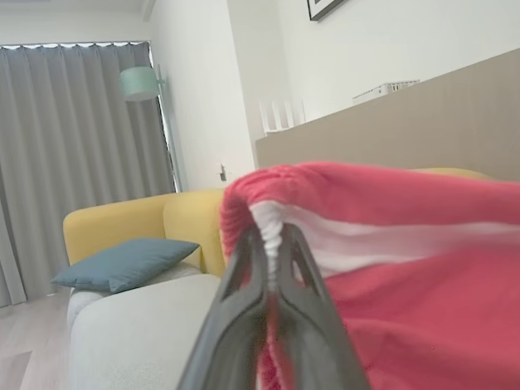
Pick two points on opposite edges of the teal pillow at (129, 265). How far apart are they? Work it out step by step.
True span ≈ 52.1 cm
Edge pixels: (73, 287), (189, 242)
Span in pixels = √((189 - 73)² + (287 - 242)²) = 124 px
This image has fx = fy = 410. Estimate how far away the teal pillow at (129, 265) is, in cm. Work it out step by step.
Depth = focal length · true span / span in pixels = 410 · 52.1 / 124 = 172.3 cm
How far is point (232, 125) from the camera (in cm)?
220.3
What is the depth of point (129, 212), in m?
2.771
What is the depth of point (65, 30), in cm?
345.8
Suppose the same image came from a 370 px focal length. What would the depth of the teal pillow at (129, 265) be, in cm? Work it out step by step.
Depth = focal length · true span / span in pixels = 370 · 52.1 / 124 = 155.5 cm
